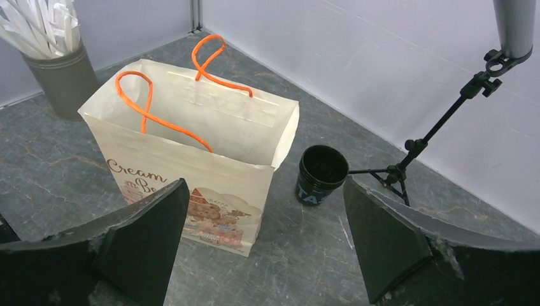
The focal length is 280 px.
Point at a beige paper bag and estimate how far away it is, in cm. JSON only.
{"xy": [246, 125], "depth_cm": 39.7}
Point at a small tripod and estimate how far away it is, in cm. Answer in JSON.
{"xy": [479, 83], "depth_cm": 40.2}
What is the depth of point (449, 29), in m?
0.55
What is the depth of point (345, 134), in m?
0.72
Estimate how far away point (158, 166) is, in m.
0.32
